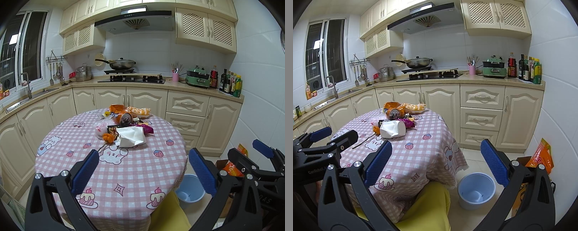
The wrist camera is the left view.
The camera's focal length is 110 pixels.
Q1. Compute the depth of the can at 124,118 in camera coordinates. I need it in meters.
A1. Around 0.396m.

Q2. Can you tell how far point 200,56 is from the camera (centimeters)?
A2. Around 115.4cm.

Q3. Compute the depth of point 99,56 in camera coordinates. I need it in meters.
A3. Around 1.469m.

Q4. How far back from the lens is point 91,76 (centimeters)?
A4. Around 167.4cm.

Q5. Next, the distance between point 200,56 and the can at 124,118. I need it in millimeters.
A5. Around 1411mm.

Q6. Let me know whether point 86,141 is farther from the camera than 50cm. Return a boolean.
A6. False

